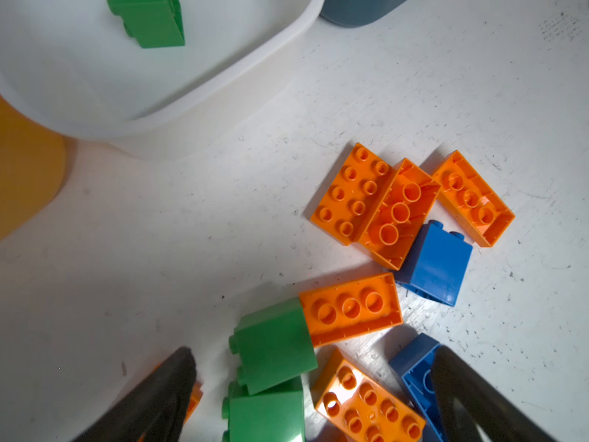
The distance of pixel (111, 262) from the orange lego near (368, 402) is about 17.6 centimetres.
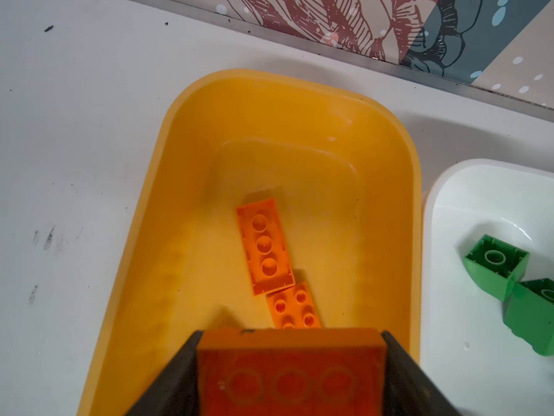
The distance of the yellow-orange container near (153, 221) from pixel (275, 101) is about 11.0 centimetres.
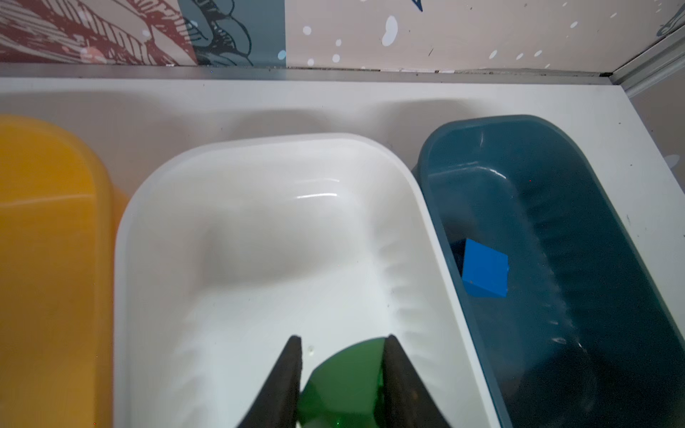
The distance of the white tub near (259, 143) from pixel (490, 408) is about 18.3 centimetres.
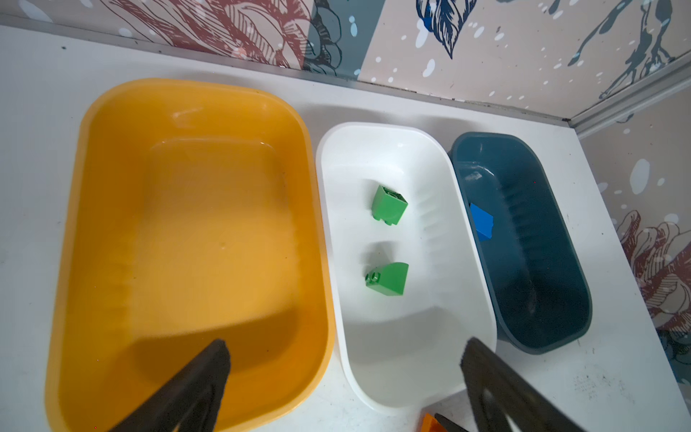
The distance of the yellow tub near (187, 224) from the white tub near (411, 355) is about 26.1 centimetres.
